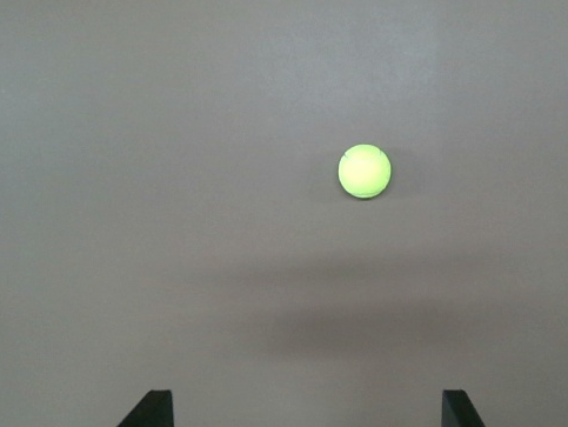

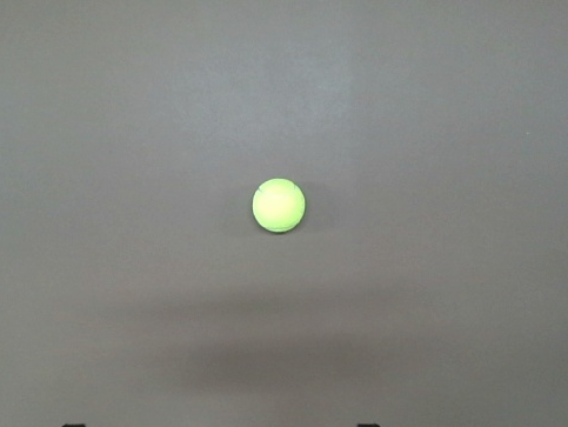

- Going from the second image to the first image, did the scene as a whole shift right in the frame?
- Yes.
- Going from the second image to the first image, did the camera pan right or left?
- Left.
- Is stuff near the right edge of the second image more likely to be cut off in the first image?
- Yes.
